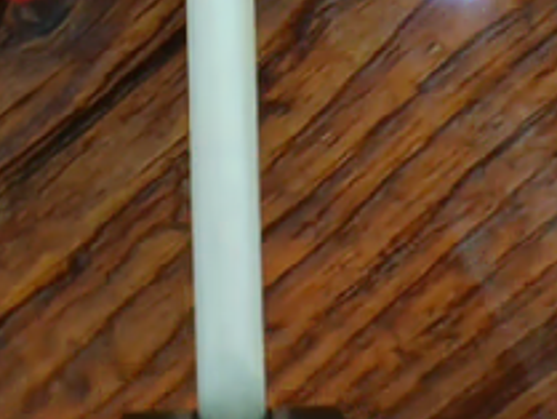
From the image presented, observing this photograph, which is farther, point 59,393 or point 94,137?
point 59,393

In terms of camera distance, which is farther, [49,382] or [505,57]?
[49,382]

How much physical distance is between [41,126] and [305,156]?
0.12 meters

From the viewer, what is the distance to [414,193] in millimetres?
529

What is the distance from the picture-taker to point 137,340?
0.57 m

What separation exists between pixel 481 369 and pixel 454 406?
0.02 metres

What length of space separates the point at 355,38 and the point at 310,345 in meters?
0.15

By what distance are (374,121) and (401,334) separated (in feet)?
0.36

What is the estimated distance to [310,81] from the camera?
1.654 feet

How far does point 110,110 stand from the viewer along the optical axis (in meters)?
0.51

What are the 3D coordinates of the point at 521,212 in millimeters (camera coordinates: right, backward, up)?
(106, -534, -1)

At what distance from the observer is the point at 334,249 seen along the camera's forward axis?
0.54 meters

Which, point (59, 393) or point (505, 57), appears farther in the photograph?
point (59, 393)

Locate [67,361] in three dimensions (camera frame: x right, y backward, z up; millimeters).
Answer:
(-99, -571, -71)

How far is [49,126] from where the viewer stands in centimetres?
51.4

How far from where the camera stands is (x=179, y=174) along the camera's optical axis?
1.722 ft

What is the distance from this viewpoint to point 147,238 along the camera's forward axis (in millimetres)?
540

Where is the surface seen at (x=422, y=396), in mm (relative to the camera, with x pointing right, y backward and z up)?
(68, -580, -88)

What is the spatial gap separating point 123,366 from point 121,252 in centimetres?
6.2

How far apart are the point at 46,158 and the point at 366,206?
0.14m

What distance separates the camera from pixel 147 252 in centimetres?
54.3
